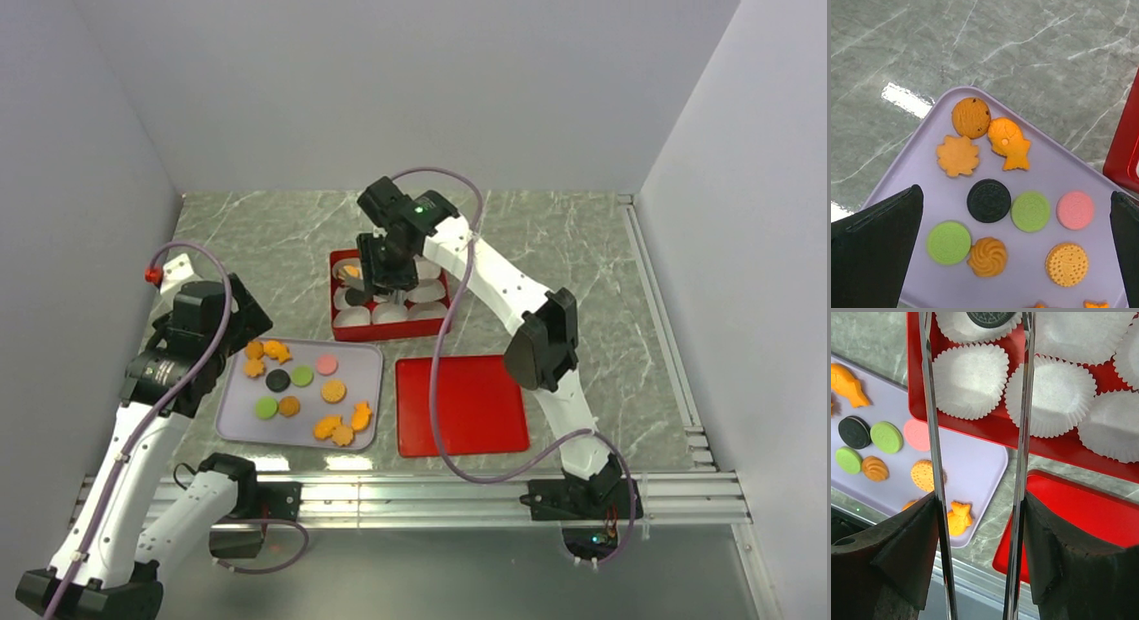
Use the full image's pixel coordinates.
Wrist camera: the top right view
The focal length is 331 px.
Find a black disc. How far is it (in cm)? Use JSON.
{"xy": [988, 200], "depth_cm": 34.2}
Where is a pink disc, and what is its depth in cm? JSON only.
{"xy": [1075, 210], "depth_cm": 37.5}
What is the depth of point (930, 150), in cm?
34.0
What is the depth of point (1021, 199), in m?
0.357
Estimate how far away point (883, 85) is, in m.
0.333
